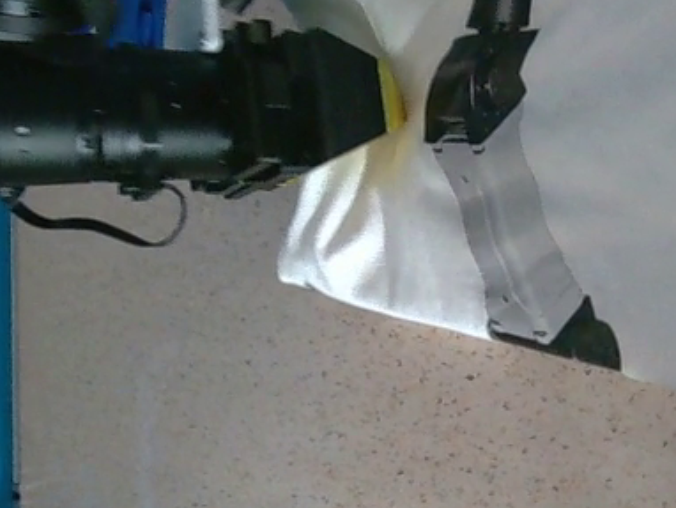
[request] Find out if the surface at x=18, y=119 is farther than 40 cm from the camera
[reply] No.
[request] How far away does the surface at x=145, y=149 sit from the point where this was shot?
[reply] 27.8 cm.
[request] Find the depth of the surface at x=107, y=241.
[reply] 60.6 cm.
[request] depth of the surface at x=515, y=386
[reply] 31.8 cm.
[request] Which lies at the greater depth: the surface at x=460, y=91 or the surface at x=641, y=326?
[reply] The surface at x=460, y=91.
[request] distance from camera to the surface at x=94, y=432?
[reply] 60.8 cm.
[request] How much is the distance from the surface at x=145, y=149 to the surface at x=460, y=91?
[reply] 14.2 cm.
